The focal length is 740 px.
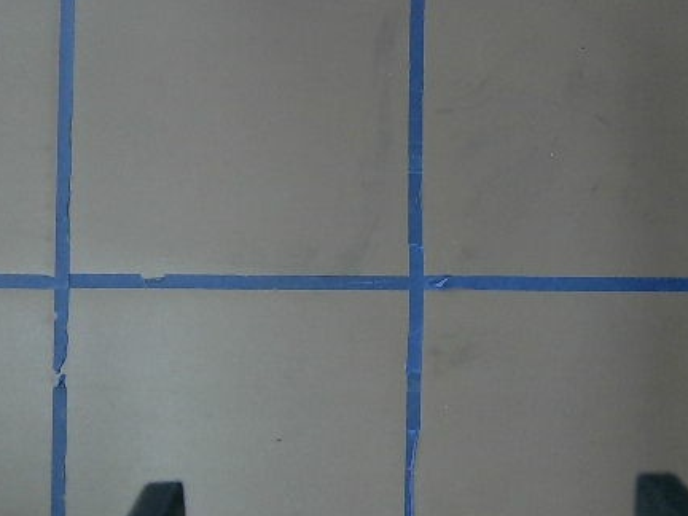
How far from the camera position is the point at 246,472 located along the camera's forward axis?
20.24 inches

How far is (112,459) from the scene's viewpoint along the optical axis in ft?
1.685

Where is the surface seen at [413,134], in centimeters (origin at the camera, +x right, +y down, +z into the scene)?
(4.8, -8.5, 50.6)

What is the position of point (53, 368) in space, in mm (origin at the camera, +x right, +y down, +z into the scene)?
(-199, 76, 511)

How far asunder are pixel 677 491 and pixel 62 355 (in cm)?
45.3

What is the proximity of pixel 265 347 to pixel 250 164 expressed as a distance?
0.414 ft

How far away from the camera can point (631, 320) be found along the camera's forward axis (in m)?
0.511

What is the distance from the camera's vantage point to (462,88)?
50.5cm

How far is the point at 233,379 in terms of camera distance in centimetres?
51.2

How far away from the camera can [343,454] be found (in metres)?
0.514

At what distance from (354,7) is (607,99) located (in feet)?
0.610

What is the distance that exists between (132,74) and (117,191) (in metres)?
0.082

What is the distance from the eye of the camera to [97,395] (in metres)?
0.512

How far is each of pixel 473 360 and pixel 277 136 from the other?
0.205m

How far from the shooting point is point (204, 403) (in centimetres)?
51.2

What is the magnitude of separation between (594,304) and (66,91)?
39.3 cm

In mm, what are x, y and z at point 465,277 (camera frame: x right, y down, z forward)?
(84, 14, 510)

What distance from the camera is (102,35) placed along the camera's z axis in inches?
19.86
